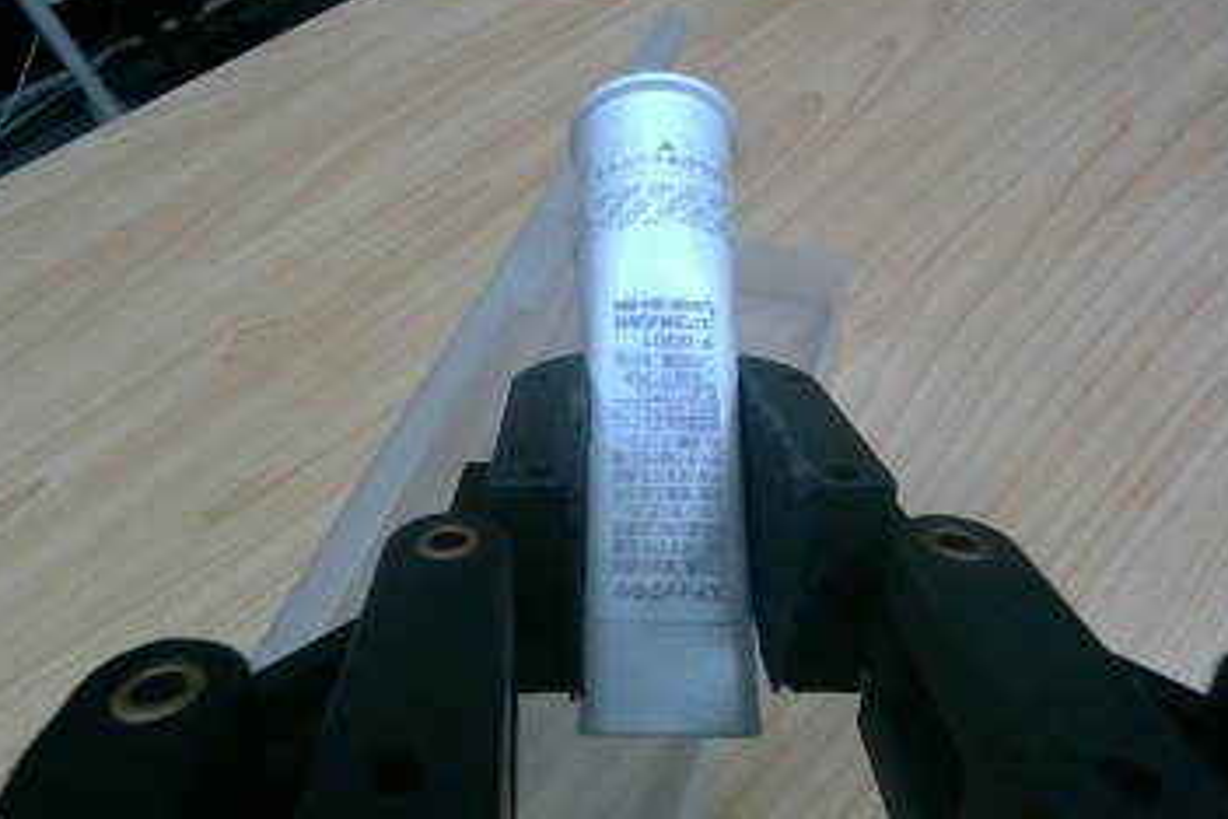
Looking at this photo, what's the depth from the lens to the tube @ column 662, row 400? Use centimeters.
9.8 cm
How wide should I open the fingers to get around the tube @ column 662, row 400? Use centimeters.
1.9 cm
